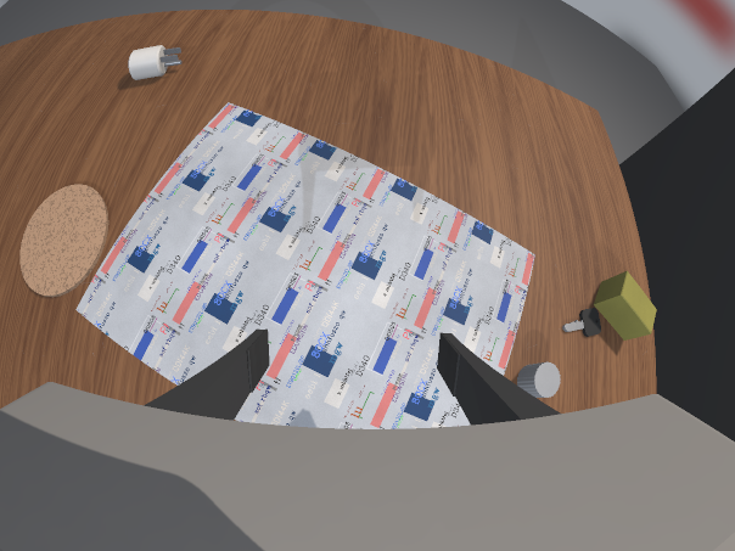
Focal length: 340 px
### Which is closer to where the photo was taken from, the coaster at pixel column 63, row 240 or the block at pixel column 626, row 307?
The coaster.

### In this picture, how far from the camera is the charger at pixel column 152, row 61 (inches)?
8.8 inches.

### Need depth of the point at column 357, row 85 from the camera. Report lengths in inches.
11.2 inches.

### For this image, is the cap at pixel column 539, row 380 less than 3.8 inches away from the camera? Yes or no?
No.

### Could you work out the distance between the key at pixel column 585, row 322 and the coaster at pixel column 63, row 240 (inches)?
17.1 inches.

### Depth to the point at column 426, row 301, please. Report lengths in inches.
9.1 inches.

### I'm wondering how far the charger at pixel column 152, row 61 is from the cap at pixel column 539, row 380. Report lengths in inches.
16.5 inches.

